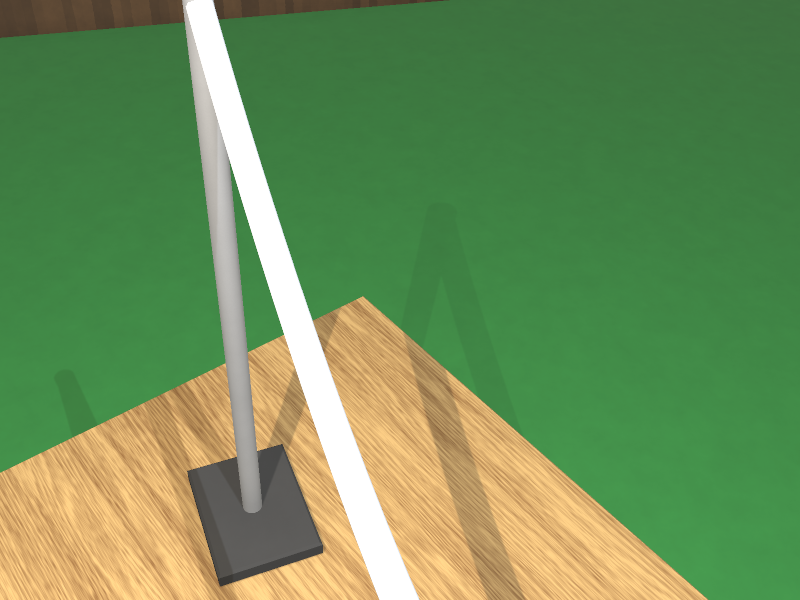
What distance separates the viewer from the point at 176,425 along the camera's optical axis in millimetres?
781

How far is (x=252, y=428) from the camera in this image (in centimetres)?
63.8

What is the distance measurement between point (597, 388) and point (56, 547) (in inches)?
54.86

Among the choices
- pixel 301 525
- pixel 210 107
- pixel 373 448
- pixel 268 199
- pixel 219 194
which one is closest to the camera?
pixel 268 199

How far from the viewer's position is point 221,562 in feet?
2.183

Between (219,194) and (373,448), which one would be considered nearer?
(219,194)

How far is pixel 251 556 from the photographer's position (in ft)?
2.200

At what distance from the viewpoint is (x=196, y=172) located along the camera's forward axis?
244.4 cm

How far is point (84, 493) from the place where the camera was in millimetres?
724

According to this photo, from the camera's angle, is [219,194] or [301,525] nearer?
[219,194]

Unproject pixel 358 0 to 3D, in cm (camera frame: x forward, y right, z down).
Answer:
(328.0, -15.2, -109.9)

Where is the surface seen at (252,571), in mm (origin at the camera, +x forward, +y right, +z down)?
(669, -110, 203)

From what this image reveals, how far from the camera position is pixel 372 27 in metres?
3.179

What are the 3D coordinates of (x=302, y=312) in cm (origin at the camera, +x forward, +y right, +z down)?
(38.4, -4.2, 0.5)

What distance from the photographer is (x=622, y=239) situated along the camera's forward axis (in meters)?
2.301

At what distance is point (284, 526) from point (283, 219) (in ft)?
5.470

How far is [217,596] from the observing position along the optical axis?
661mm

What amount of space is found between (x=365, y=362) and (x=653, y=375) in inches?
48.72

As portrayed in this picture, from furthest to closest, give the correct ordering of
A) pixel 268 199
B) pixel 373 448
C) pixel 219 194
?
pixel 373 448, pixel 219 194, pixel 268 199

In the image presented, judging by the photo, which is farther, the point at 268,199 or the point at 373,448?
the point at 373,448

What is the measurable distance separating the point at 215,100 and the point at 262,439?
16.40 inches

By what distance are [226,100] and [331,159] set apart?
213.2 cm

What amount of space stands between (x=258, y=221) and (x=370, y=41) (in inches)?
111.42
